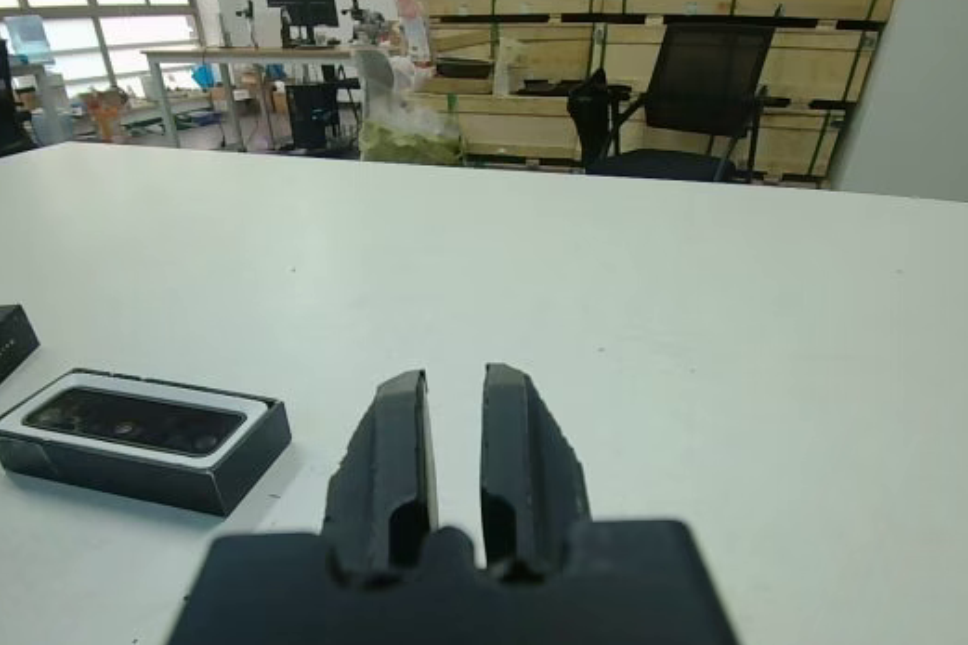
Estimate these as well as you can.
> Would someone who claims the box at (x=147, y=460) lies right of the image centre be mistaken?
Yes.
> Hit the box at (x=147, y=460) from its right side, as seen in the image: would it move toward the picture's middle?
No.
